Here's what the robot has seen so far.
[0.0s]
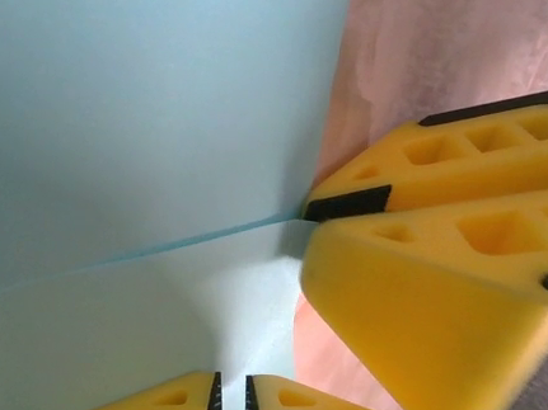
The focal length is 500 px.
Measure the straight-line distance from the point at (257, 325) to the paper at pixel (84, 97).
64 mm
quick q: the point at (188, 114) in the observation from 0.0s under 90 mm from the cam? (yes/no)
yes
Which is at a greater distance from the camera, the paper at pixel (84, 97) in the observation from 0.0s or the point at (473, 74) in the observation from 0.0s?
the point at (473, 74) in the observation from 0.0s
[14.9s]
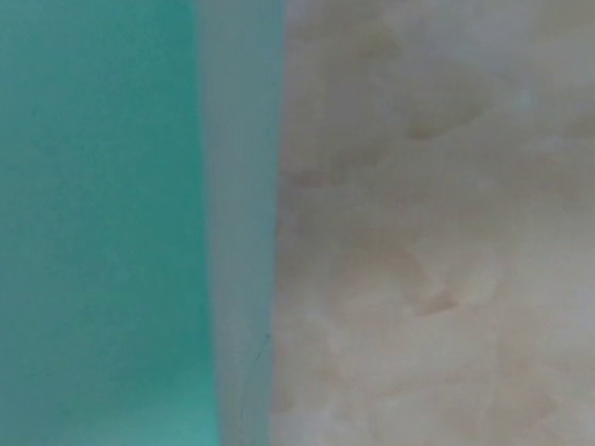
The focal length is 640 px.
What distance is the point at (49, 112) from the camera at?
184 mm
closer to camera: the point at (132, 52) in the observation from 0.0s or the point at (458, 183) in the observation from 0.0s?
the point at (132, 52) in the observation from 0.0s
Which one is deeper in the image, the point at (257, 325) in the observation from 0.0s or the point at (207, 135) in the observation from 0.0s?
the point at (257, 325) in the observation from 0.0s
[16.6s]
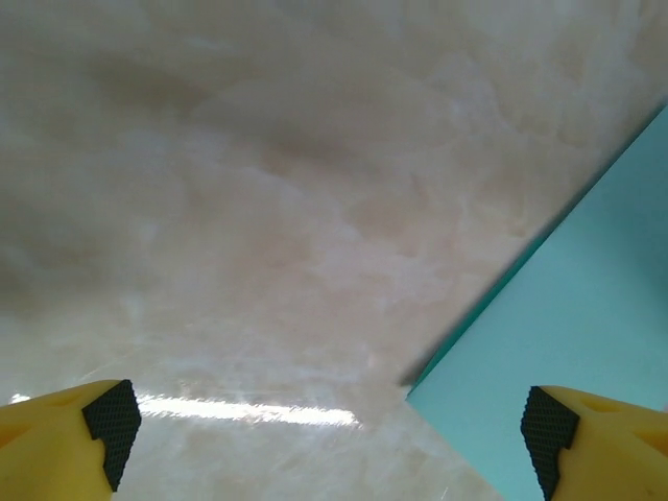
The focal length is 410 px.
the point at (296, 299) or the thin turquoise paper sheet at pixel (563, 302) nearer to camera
the point at (296, 299)
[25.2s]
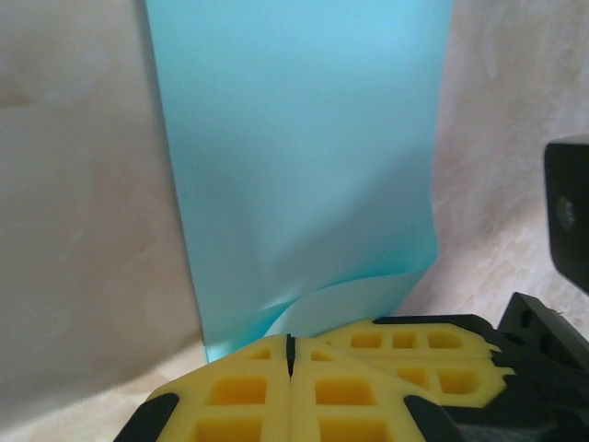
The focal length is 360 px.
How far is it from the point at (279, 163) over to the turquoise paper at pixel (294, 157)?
5 mm
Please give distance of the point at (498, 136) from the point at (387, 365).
115 mm
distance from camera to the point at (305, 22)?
85 mm
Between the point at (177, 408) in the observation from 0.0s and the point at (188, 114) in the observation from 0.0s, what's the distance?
43 mm
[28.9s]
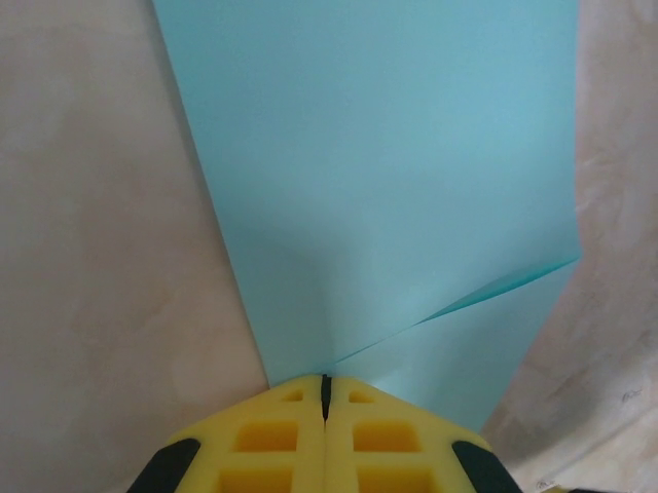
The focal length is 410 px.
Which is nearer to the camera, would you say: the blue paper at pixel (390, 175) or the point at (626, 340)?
the blue paper at pixel (390, 175)
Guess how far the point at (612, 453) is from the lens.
175 mm
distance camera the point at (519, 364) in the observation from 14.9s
161 mm
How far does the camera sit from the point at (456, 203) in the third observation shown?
160 mm
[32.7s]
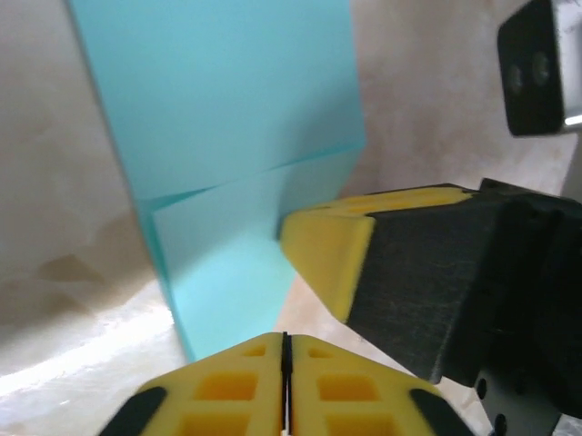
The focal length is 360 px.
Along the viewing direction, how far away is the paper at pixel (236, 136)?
119 mm
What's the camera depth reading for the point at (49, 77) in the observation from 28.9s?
56 mm
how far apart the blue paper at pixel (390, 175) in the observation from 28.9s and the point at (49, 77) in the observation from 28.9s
60 mm
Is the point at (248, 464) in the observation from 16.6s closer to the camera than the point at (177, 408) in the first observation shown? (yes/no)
no
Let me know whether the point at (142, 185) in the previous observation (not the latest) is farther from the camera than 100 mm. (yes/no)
no
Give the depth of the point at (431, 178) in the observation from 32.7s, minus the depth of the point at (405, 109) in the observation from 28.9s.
111 mm
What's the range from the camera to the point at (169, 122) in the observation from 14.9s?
181 mm
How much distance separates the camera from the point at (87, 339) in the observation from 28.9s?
68 mm
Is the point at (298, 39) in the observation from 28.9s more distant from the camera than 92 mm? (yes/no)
no
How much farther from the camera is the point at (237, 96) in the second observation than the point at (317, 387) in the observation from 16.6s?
32 mm
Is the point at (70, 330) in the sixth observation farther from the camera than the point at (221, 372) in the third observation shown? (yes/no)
no
